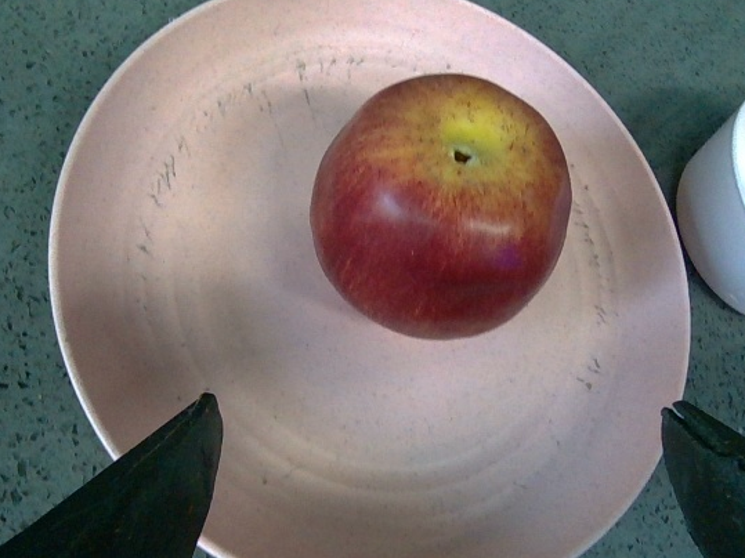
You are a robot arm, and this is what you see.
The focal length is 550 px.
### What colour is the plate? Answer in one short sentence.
The plate is pale pink.

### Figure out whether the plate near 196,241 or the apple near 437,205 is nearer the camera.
The apple

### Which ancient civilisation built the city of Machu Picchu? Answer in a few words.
The Inca civilisation

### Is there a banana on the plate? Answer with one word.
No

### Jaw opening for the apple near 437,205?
0.073 m

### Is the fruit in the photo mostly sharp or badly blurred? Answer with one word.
Sharp

